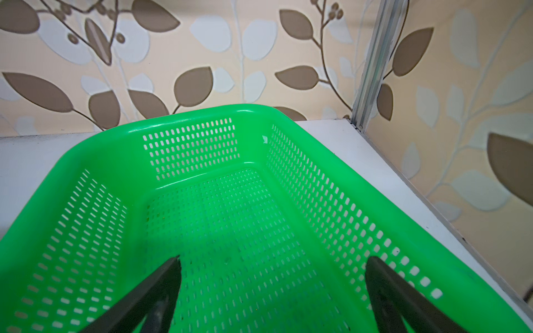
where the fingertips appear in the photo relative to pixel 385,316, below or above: Above.
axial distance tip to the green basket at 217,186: 19 cm.
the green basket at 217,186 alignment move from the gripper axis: Left by 9 cm; down by 8 cm.
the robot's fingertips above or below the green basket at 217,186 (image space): Below.
